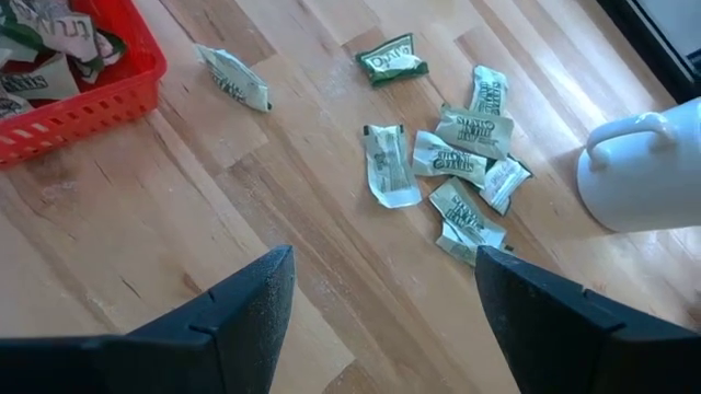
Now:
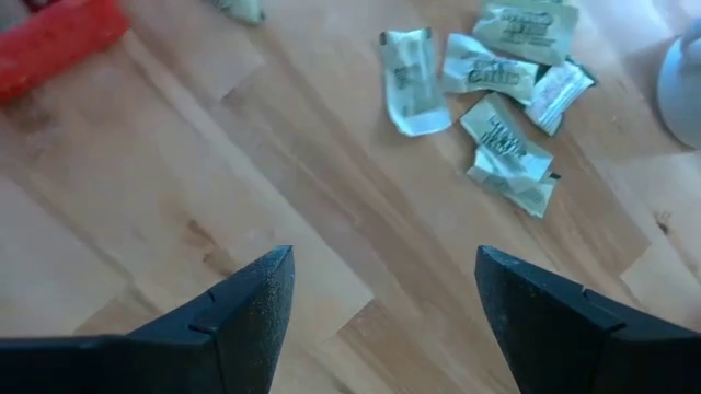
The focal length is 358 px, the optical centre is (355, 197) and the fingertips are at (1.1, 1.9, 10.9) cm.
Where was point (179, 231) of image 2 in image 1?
[173, 285]
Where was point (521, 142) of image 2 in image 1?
[479, 218]
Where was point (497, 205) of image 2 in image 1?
[464, 274]
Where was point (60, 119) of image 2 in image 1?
[78, 176]
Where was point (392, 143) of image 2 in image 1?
[372, 214]
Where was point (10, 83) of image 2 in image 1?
[45, 142]
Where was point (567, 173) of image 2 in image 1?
[519, 246]
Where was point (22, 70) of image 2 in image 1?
[60, 132]
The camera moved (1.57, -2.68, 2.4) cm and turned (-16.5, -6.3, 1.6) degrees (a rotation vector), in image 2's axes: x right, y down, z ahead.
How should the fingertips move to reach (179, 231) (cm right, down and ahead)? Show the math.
Same point in image 1: (173, 285)
Lens distortion: small
Without the rotation = (173, 285) rotated by (16.5, 6.3, -1.6) degrees = (226, 183)
Parallax in y = 183 - 231 = -48 px
Pixels from centre = 183 - 197 = -14 px
Depth = (focal length × move down - pixels from centre × move ahead) / parallax = (358 × (-2.68) - (-14) × 2.4) / (-48) = (-959.44 - (-33.6)) / (-48) = -925.84 / (-48) = 19.3 cm
Right of the camera = (x - centre x) × depth / focal length = (179 - 355) × 19.3 / 358 = -9.5 cm
Down from the camera = (y - centre y) × depth / focal length = (231 - 197) × 19.3 / 358 = 1.8 cm
From the fingertips = (right, down, depth) - fingertips = (-9.5, 1.8, 19.3) - (1.1, 1.9, 10.9) = (-10.6, -0.1, 8.4) cm
Between the fingers? no
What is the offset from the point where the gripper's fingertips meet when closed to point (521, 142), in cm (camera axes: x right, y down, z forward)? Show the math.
Same point in image 1: (479, 218)
Lens distortion: small
Without the rotation = (479, 218) rotated by (16.5, 6.3, -1.6) degrees = (528, 107)
Parallax in y = 107 - 142 = -35 px
Pixels from centre = 107 - 197 = -90 px
Depth = (focal length × move down - pixels from centre × move ahead) / parallax = (358 × (-2.68) - (-90) × 2.4) / (-35) = (-959.44 - (-216)) / (-35) = -743.44 / (-35) = 21.2 cm
Right of the camera = (x - centre x) × depth / focal length = (521 - 355) × 21.2 / 358 = 9.8 cm
Down from the camera = (y - centre y) × depth / focal length = (142 - 197) × 21.2 / 358 = -3.3 cm
From the fingertips = (right, down, depth) - fingertips = (9.8, -3.3, 21.2) - (1.1, 1.9, 10.9) = (8.7, -5.2, 10.3) cm
Between the fingers? no
